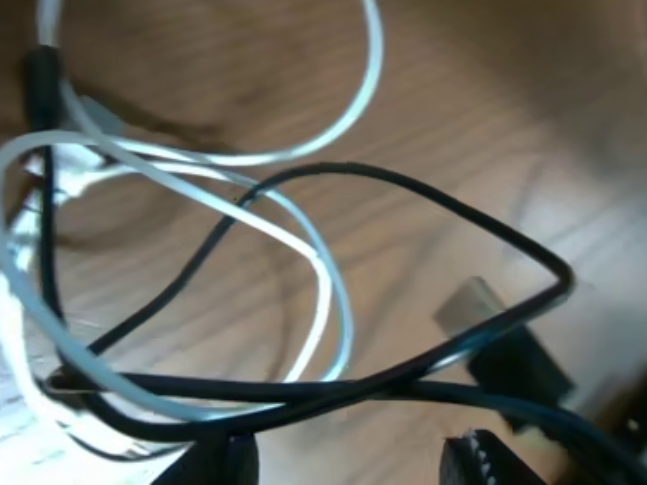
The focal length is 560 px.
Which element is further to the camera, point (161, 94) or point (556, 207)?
point (556, 207)

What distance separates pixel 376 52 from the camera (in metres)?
0.223

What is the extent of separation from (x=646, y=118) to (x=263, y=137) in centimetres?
28.9

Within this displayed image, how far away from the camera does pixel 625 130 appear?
1.135 feet

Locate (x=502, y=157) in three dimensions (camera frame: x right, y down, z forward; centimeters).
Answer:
(8.9, -4.2, 27.6)

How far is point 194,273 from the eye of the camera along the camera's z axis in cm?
18.7

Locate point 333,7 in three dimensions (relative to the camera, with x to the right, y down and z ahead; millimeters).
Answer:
(4, -86, 210)

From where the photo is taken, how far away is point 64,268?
0.164 metres

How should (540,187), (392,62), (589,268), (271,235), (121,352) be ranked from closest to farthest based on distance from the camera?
(121,352) < (271,235) < (392,62) < (540,187) < (589,268)

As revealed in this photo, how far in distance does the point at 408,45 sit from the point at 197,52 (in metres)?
0.093

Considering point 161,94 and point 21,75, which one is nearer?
point 21,75

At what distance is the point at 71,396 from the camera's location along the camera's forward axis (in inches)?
6.60

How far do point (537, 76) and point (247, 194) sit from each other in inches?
7.02

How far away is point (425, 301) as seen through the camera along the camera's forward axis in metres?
0.253

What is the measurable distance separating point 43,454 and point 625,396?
0.372 m

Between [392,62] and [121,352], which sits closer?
[121,352]

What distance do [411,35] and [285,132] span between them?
7.5 cm

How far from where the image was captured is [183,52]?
0.587 feet

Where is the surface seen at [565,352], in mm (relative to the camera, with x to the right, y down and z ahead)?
(147, 67, 330)

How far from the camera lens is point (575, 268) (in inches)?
12.88

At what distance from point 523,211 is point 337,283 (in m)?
0.126

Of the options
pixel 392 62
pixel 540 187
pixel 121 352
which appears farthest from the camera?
pixel 540 187

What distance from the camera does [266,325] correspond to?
0.205 m
